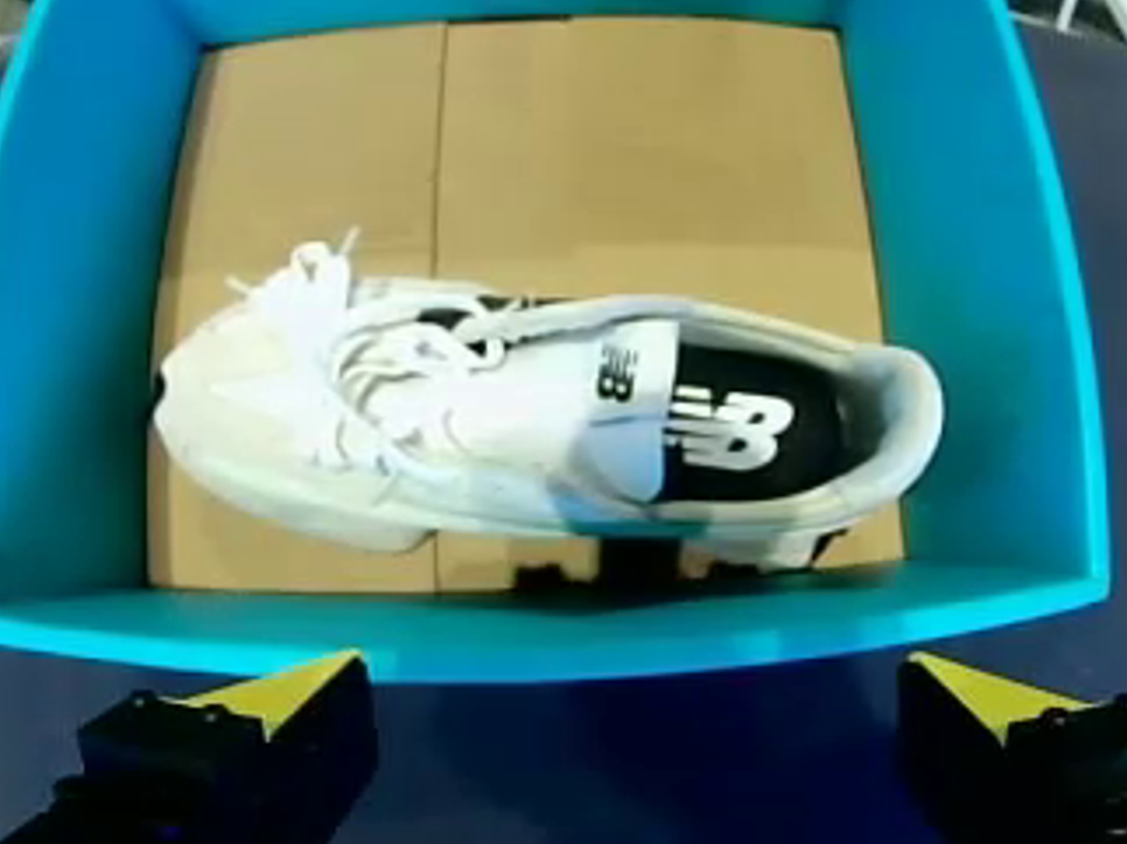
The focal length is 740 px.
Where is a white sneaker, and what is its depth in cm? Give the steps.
Position in the image: (383, 414)
Edges: (530, 534), (565, 302)
Size in the image = √((565 - 530)² + (534 - 302)²) = 235 px
True size ≈ 7.1 cm
Depth = focal length × true size / size in the image = 740 × 7.1 / 235 = 22.4 cm
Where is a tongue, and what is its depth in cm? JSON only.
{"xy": [568, 404], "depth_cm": 21.1}
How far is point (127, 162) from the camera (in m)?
0.269
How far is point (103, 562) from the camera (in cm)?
25.0
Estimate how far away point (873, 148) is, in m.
0.336
